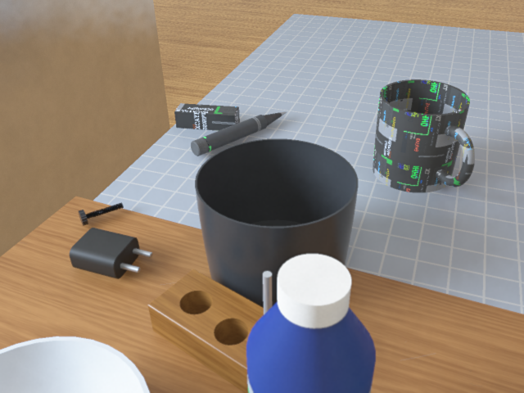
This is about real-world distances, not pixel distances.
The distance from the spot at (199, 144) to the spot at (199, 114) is 2.5in.
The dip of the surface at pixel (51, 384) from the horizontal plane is 40°.
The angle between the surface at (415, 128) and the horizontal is 90°.
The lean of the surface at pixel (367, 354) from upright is 30°.
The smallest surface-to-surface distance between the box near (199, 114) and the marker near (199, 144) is 0.2in.
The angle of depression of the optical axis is 35°.
